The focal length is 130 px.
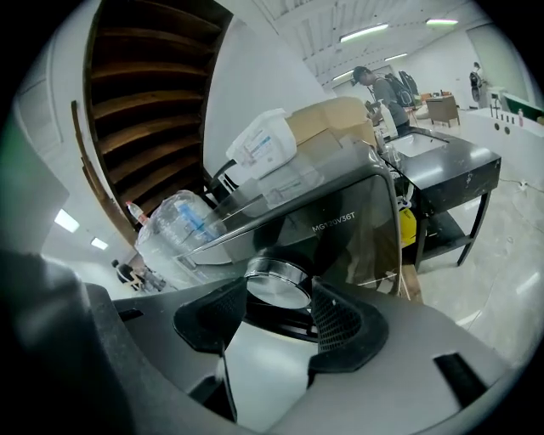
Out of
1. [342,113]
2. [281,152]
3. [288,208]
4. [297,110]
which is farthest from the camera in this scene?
[297,110]

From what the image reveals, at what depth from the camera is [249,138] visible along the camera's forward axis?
22.1 cm

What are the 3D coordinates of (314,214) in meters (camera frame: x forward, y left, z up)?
(0.073, -0.021, 0.001)

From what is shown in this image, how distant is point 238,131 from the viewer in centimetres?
127.8

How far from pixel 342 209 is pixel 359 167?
0.024 m

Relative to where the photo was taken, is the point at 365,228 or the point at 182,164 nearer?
the point at 365,228

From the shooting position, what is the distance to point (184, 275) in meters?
0.631

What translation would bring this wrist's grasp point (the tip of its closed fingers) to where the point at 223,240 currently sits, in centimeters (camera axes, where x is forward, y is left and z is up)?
(0.4, 4.3, 3.1)

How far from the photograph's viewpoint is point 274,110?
193 mm

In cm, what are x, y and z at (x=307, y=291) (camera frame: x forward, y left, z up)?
(8.7, -2.2, -5.7)

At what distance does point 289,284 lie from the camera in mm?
86

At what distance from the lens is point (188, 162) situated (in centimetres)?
140.6

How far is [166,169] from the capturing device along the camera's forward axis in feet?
3.812

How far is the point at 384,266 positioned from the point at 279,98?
5.043 feet

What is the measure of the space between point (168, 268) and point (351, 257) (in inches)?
37.23

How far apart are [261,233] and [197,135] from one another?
1.925 m

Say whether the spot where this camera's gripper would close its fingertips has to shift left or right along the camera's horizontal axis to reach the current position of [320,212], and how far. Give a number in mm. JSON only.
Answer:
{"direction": "right", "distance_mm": 31}

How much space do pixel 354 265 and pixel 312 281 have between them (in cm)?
3.4

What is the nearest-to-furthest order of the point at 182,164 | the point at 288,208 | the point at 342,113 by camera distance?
1. the point at 288,208
2. the point at 342,113
3. the point at 182,164

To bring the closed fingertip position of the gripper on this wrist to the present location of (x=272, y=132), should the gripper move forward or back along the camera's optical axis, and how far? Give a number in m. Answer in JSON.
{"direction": "forward", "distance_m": 0.093}

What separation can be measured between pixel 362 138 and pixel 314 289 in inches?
31.31

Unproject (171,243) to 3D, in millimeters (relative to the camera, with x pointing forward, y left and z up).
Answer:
(604, 616, -158)

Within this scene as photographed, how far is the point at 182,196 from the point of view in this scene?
2.376ft

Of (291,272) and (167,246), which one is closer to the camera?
(291,272)

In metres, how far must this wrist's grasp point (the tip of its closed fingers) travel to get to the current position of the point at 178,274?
0.852

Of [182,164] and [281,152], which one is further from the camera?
[182,164]

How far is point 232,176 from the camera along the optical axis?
1095 mm
